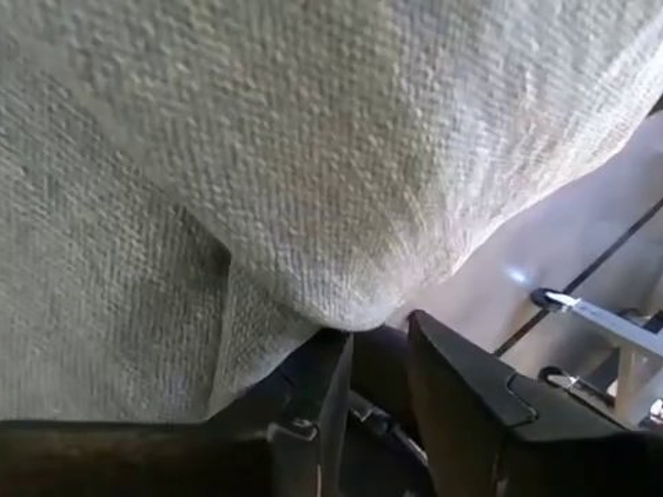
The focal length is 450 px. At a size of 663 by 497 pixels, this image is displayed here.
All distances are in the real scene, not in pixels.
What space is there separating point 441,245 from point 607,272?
243.2 centimetres

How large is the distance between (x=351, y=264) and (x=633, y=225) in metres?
2.487

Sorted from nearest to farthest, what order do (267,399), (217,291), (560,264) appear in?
(267,399)
(217,291)
(560,264)

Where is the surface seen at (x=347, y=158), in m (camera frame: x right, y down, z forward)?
(0.003, -0.016, 0.080)

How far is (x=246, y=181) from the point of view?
0.259ft

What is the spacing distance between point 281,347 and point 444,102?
0.192 feet

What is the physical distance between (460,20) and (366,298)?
0.185ft

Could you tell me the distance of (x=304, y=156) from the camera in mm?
78

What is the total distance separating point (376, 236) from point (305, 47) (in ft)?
0.124

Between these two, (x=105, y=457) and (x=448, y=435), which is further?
(x=448, y=435)

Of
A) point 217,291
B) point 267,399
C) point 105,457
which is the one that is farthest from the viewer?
point 217,291

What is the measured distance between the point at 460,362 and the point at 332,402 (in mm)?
23

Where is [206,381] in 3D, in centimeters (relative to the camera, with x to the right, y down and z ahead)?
(-2.8, 3.0, 10.0)

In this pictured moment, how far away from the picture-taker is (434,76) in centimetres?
7.9

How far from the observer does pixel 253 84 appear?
0.072 metres

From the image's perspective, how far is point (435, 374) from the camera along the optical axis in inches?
3.12

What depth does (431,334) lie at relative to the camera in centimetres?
8.8

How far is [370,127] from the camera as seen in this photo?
0.255ft

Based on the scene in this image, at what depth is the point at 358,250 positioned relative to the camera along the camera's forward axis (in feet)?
0.299

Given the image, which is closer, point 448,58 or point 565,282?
point 448,58

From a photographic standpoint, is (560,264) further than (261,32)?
Yes

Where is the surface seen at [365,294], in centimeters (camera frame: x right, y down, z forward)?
(0.7, 1.0, 9.6)

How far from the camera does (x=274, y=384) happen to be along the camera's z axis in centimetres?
6.7
